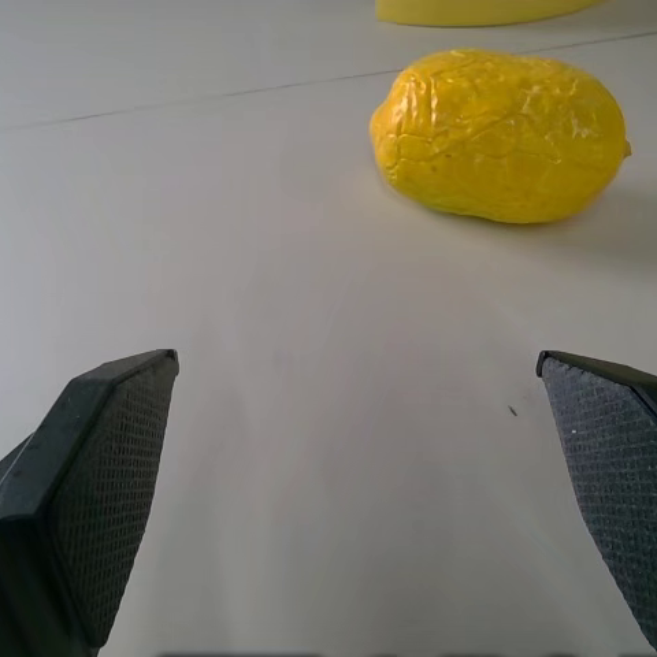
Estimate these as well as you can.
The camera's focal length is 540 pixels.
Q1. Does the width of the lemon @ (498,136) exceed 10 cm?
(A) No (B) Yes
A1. A

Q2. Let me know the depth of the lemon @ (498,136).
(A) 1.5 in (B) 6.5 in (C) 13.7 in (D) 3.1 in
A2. B

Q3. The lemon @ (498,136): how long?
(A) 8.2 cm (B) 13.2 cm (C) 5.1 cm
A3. A

